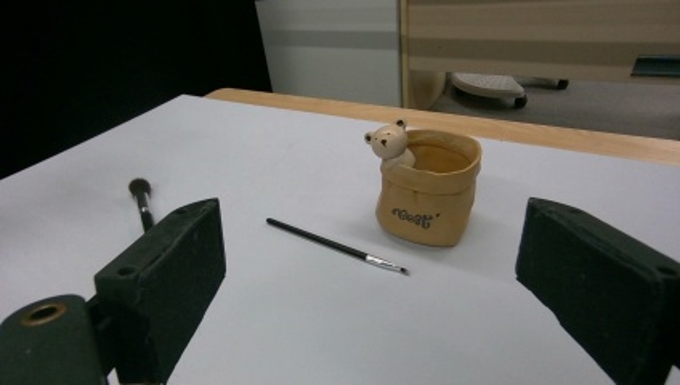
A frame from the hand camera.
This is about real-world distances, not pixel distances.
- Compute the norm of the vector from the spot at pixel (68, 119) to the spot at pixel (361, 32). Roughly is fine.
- 118 cm
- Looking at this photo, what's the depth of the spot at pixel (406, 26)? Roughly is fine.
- 143 cm
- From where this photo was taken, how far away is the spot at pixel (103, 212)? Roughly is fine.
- 40 cm
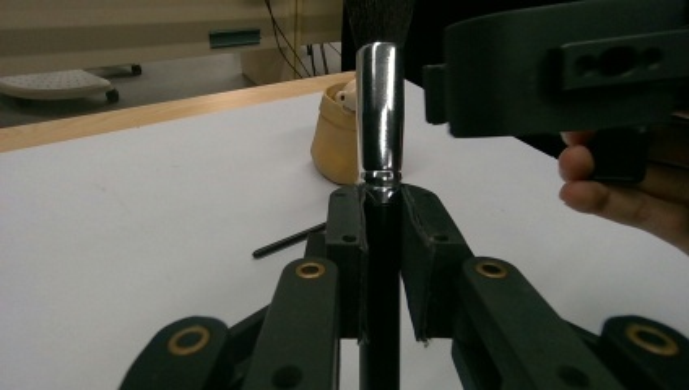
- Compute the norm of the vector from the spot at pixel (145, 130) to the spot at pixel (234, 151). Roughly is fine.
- 11 cm
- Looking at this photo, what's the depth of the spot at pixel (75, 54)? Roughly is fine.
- 116 cm
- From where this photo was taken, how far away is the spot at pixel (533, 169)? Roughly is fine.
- 40 cm
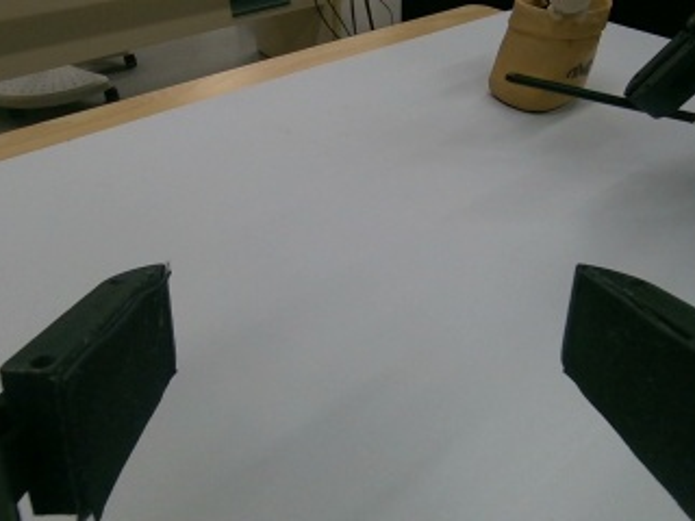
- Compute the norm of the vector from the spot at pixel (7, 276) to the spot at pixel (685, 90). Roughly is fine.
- 40 cm
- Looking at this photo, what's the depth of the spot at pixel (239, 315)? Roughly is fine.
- 25 cm
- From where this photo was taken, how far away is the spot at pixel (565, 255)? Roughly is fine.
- 28 cm
